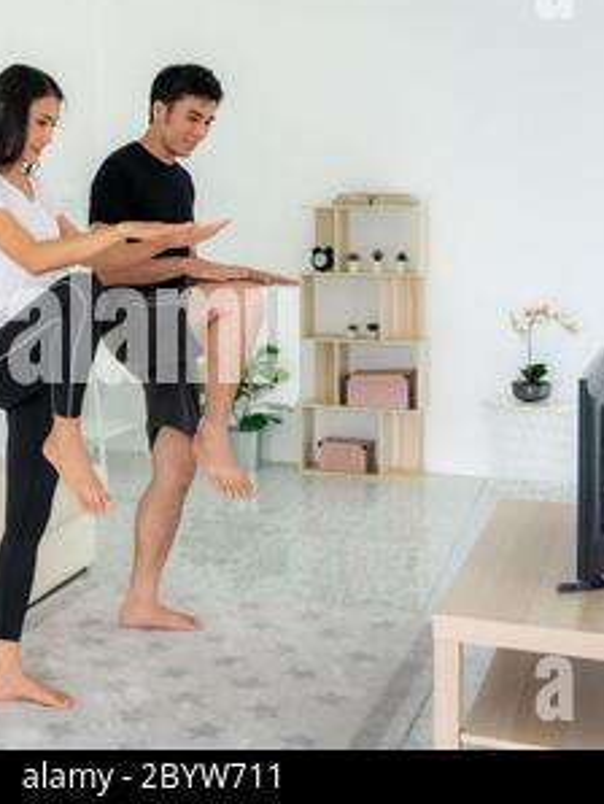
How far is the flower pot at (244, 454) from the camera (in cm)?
626.0
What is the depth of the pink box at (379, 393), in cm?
605.1
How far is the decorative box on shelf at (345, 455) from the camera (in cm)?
617.6
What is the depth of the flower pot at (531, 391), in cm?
577.7
